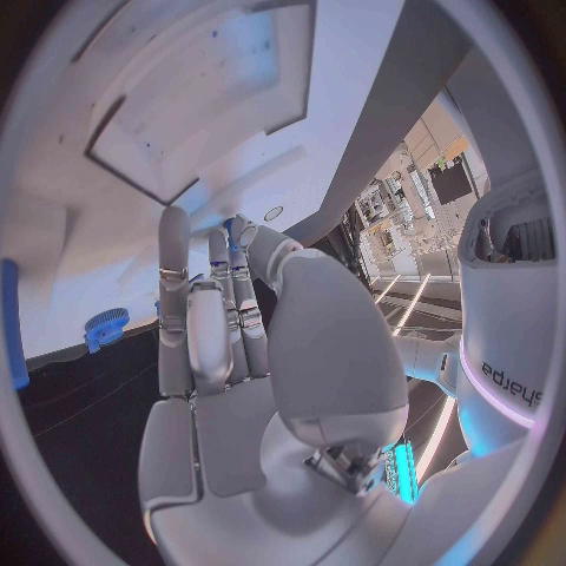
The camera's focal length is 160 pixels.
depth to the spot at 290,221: 23.1 cm
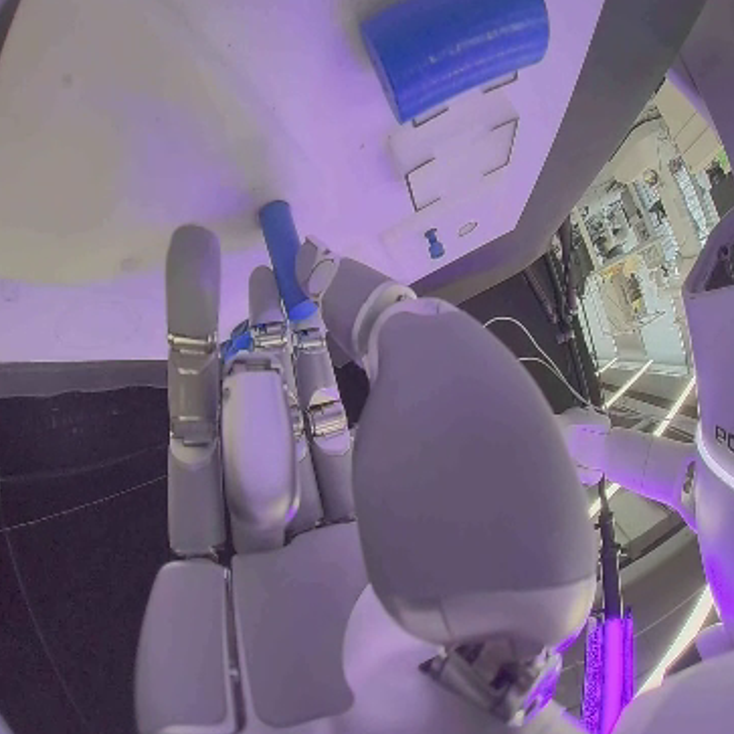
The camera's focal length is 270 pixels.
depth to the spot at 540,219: 33.3 cm
